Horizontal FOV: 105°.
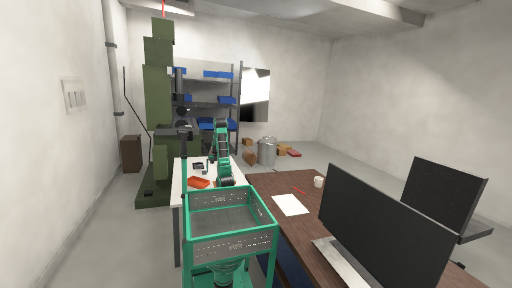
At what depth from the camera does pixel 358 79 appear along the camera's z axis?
5.347 meters

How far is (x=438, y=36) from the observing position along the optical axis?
3.669m

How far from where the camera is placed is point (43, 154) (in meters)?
1.676

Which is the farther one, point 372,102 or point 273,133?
point 273,133

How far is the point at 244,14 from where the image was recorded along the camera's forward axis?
4.697 meters

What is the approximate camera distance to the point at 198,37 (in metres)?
4.914

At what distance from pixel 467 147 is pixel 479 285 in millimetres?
3260

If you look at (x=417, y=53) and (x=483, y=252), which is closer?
(x=483, y=252)

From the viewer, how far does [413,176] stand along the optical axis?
2113 millimetres

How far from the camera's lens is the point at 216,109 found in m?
5.323

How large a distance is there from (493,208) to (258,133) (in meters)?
4.983

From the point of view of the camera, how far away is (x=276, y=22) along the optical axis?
5073 mm

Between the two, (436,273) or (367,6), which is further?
(367,6)

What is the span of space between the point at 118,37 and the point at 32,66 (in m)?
2.743

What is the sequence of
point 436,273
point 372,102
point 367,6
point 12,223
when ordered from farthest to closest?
point 372,102, point 367,6, point 12,223, point 436,273

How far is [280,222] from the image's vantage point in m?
1.508

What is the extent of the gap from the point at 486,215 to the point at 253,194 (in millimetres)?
4136

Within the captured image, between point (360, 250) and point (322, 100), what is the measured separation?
248.51 inches

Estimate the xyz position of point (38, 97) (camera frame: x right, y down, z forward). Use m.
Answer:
(-1.796, -0.384, 1.632)

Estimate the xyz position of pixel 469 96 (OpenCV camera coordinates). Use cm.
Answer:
(355.4, -79.1, 329.0)

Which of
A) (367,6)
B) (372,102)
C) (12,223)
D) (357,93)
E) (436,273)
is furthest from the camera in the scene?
(357,93)

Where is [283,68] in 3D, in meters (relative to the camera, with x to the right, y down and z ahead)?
(0.820, -2.251, 5.892)

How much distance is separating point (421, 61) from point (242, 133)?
447.3cm
